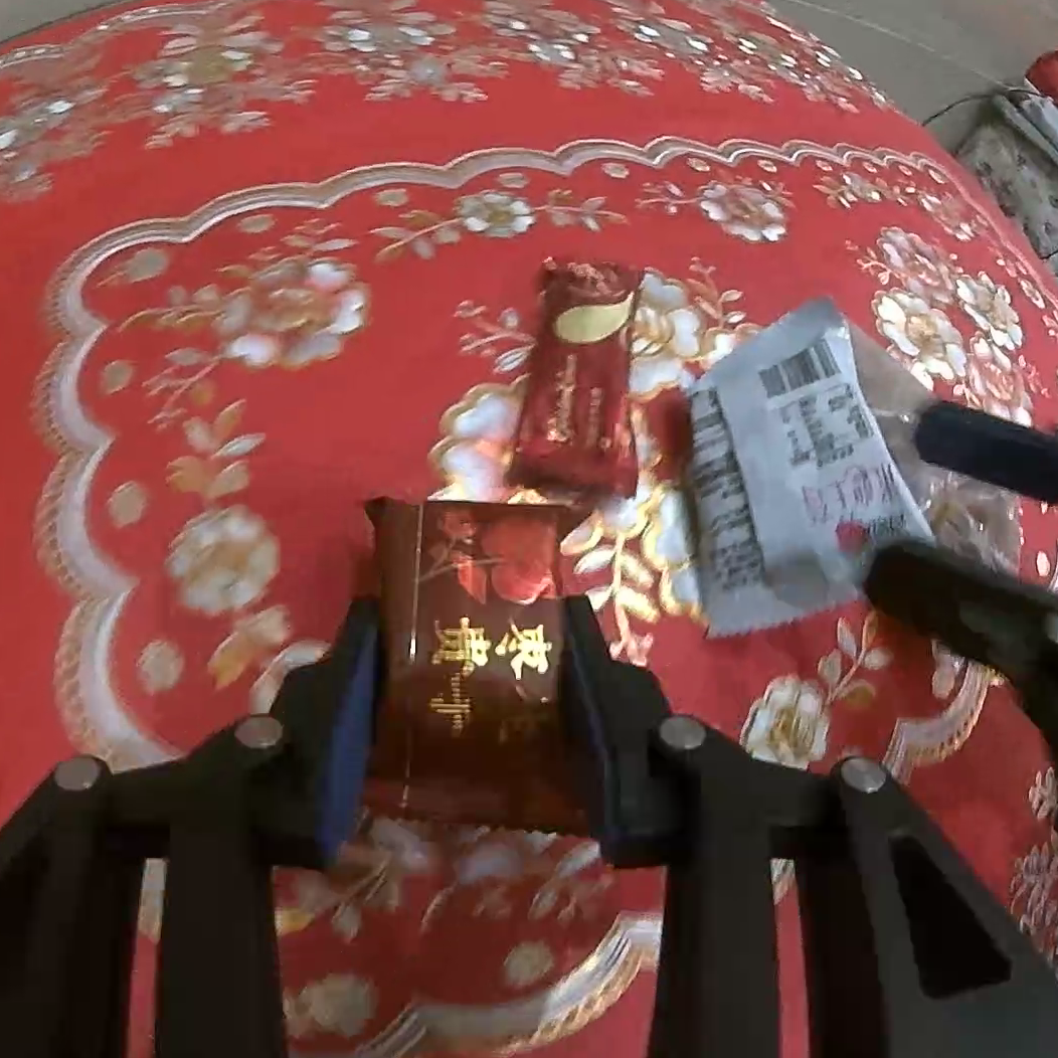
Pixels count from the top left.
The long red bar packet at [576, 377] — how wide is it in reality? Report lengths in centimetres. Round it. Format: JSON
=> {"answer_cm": 3}
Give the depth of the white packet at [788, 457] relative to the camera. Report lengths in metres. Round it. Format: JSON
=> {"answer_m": 0.14}
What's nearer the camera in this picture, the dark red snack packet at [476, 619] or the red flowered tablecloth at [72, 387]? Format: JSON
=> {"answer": "dark red snack packet"}
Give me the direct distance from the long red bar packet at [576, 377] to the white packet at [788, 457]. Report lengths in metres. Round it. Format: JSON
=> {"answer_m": 0.06}
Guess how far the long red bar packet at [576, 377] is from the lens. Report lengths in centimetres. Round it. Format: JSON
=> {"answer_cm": 17}
